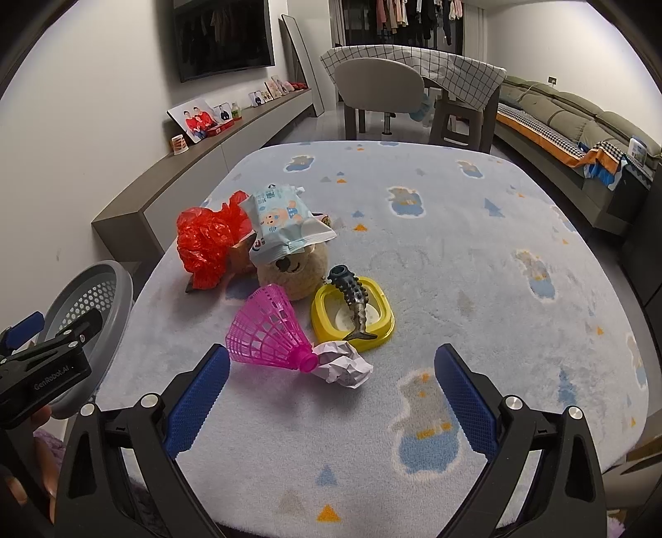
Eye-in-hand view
How do the spot at pixel <345, 359> and the chair at <381, 91> compare, which is closer to the camera? Answer: The spot at pixel <345, 359>
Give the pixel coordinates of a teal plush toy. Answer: I don't see the teal plush toy anywhere in the frame.
Please report the distance between the lens and the spot at pixel <307, 357>. Answer: Approx. 15.8 cm
Point to the blue patterned table cover. Answer: <476, 256>
Could you work out the distance between the spot at pixel <310, 291> and the spot at pixel <395, 495>? Answer: Approx. 18.8 cm
Give a pixel on the wet-wipe pack, and its distance along the optical axis in centimeters. Answer: <286, 221>, 20.6 cm
